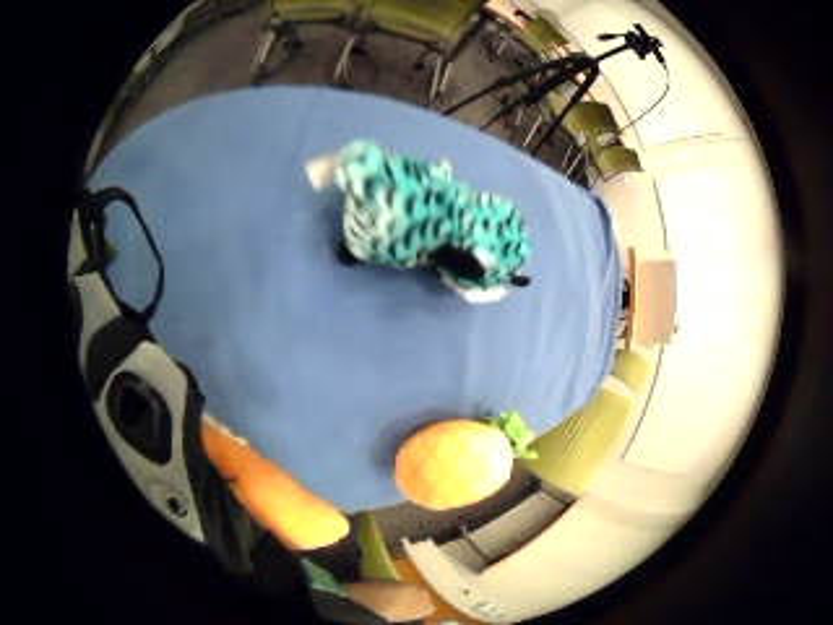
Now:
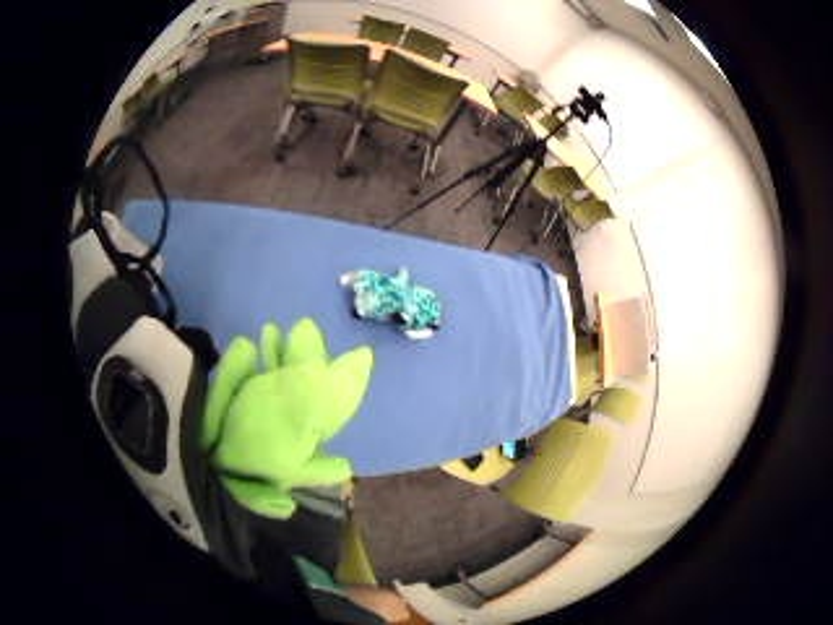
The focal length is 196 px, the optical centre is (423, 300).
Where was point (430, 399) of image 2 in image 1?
[487, 395]
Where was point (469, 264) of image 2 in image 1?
[535, 179]
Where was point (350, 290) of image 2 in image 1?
[332, 194]
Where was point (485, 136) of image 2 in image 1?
[500, 64]
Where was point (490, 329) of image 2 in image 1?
[563, 279]
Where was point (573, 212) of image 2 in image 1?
[599, 156]
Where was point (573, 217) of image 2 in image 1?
[598, 162]
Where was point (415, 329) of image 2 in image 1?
[485, 280]
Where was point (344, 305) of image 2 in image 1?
[323, 233]
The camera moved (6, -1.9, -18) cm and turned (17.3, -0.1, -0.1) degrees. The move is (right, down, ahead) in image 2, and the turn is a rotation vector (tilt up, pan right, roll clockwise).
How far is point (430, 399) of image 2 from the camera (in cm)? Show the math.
In image 1: (487, 395)
Lens distortion: too large to triangulate
Depth ~ 34.3 cm
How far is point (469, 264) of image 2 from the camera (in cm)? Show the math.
In image 1: (535, 179)
Lens distortion: too large to triangulate
Depth ~ 45.8 cm
